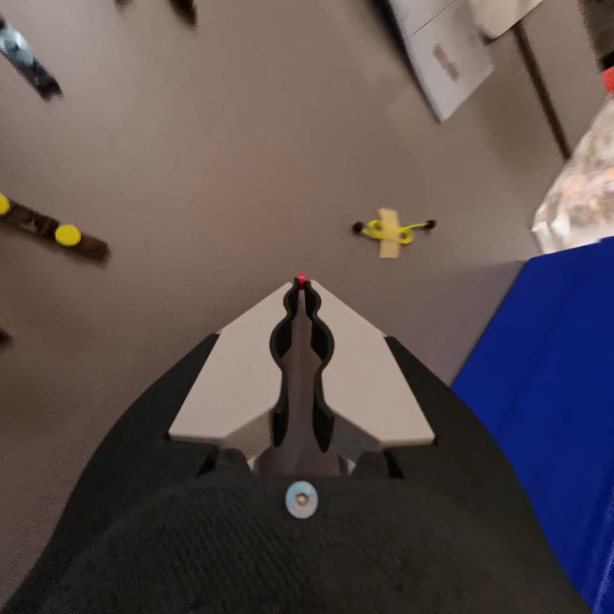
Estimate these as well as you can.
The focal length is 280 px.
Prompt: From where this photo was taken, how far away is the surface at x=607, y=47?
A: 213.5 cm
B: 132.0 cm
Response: A

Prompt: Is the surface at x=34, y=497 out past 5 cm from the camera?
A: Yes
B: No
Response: A

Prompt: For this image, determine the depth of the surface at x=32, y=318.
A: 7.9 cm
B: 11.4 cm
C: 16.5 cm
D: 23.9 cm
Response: B

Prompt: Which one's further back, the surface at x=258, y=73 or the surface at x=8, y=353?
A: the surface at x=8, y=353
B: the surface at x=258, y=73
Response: B

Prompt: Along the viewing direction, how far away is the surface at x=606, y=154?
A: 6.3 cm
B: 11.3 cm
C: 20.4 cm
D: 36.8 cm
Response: D

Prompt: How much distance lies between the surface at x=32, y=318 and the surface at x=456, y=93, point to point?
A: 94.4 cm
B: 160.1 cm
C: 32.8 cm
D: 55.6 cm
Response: C

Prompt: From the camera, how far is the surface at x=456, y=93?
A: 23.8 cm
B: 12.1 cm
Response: A

